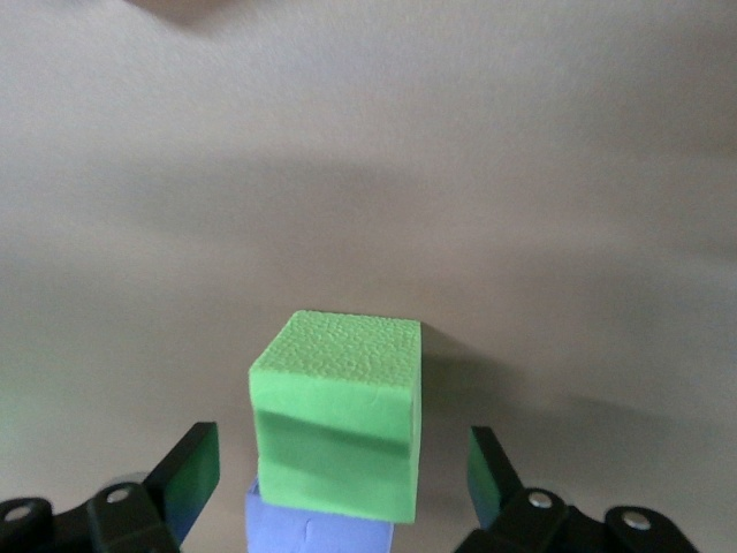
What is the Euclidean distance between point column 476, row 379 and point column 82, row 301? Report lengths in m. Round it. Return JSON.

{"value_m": 0.20}

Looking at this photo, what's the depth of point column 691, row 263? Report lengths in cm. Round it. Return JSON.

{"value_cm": 17}

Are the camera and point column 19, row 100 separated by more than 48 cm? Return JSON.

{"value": false}

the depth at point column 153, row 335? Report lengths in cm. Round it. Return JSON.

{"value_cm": 23}

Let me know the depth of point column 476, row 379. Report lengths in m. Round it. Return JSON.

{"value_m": 0.20}

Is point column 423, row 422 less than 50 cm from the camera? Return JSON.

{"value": true}

